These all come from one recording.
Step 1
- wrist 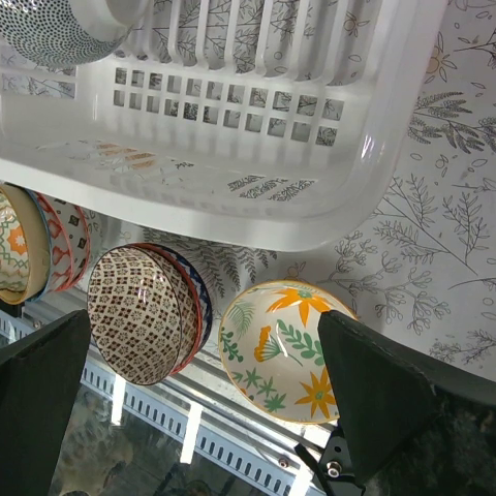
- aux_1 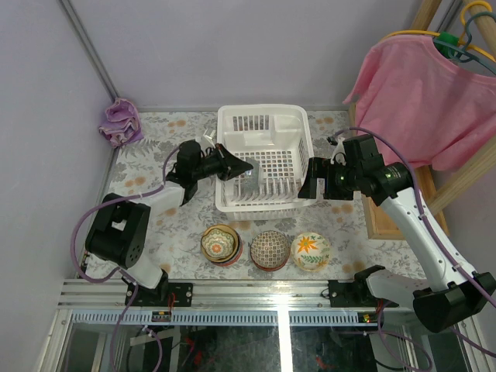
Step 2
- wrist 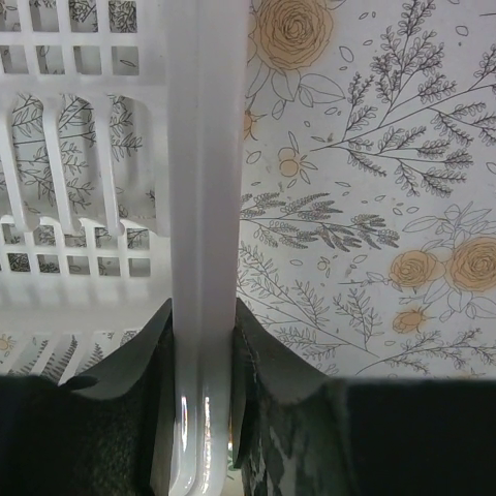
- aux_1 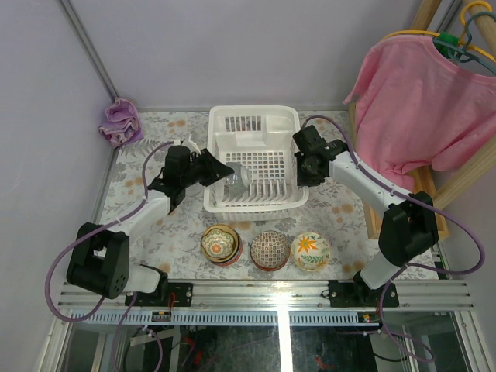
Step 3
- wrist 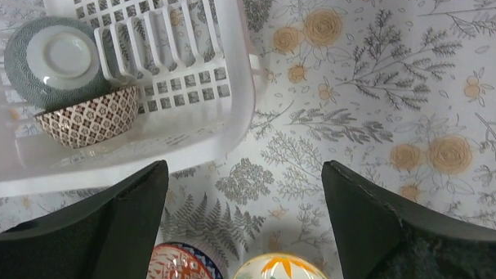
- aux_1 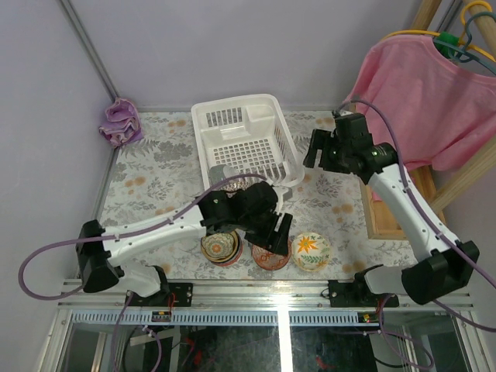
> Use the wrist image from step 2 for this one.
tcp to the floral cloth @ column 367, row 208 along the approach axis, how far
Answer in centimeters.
approximately 9.6 centimetres
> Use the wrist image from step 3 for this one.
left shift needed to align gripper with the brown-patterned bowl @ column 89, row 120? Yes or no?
yes
